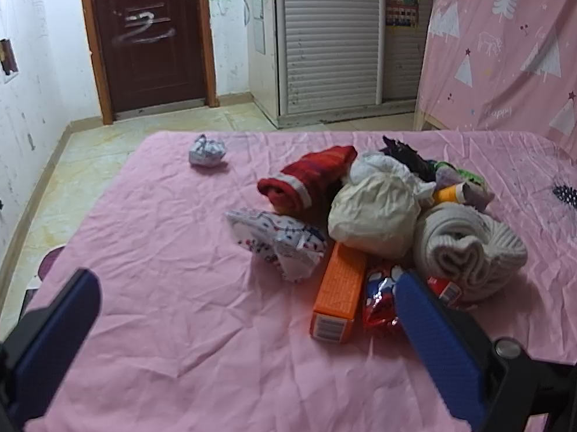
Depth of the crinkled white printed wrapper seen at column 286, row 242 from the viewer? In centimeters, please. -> 21.9 centimeters
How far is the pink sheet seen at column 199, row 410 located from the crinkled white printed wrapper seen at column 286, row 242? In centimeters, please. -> 11.3 centimeters
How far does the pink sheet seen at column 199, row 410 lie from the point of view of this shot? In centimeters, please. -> 15.5 centimeters
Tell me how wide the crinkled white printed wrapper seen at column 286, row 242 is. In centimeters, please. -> 3.4 centimeters
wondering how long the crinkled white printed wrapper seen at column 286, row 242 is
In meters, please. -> 0.061 meters
